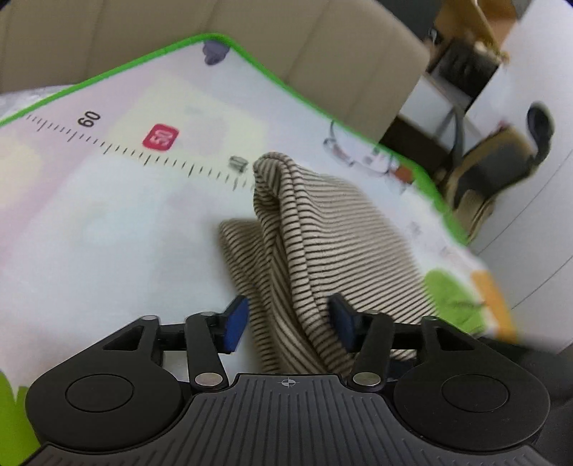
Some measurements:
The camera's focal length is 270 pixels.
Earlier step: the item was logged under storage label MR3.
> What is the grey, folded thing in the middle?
It looks like a piece of grey cloth, bunched up and folded.
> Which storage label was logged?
The storage label logged was MR3.
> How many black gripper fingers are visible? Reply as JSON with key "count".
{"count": 2}
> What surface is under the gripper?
A white printed surface with green edging
> Give me the depth of the point at 350,122. No need to be exact. Reply in plain English.
The point at 350,122 sits about 589 mm away.
